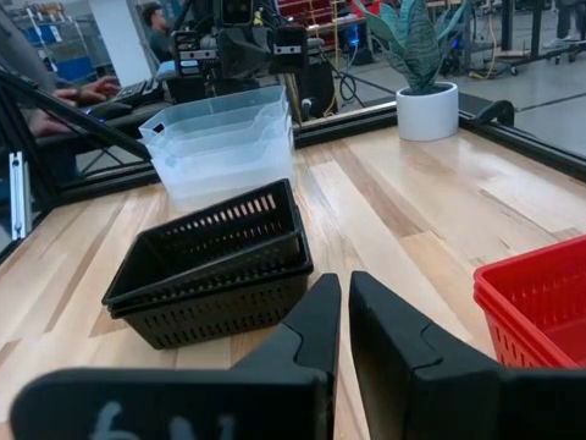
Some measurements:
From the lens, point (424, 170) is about 55.0 centimetres away.
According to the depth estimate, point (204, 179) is 57.0 centimetres from the camera.
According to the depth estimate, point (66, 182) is 79.2 centimetres from the camera.
